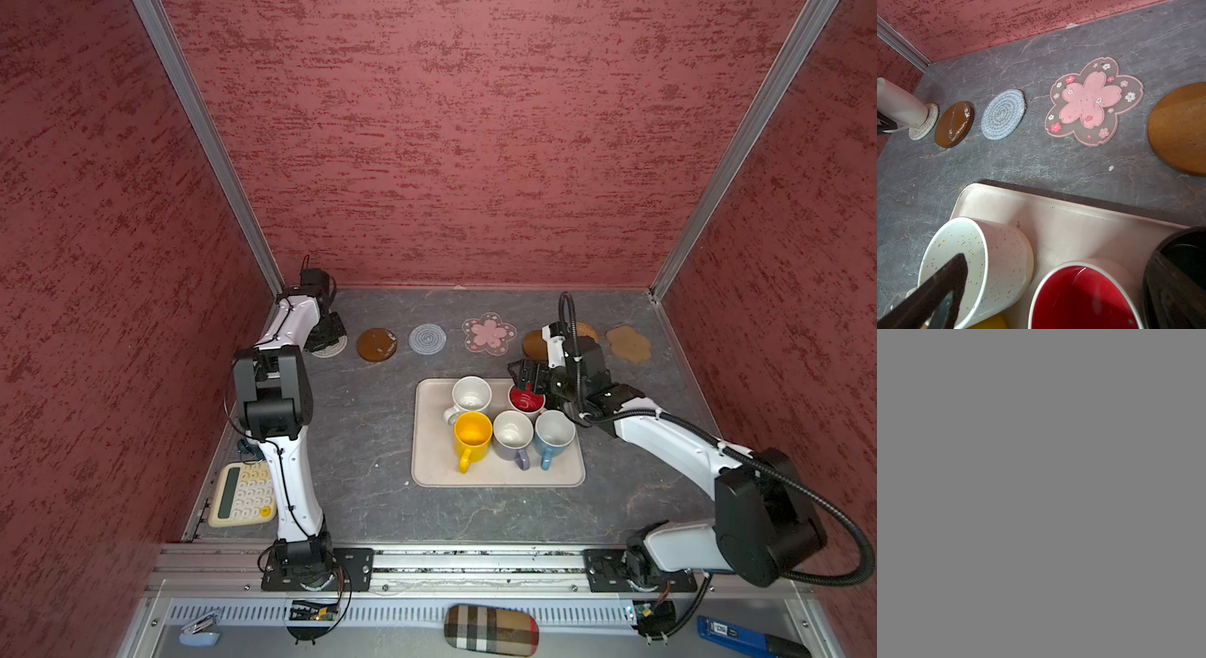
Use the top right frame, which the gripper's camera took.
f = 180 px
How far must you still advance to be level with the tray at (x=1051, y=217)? 13.0 centimeters from the fingertips.
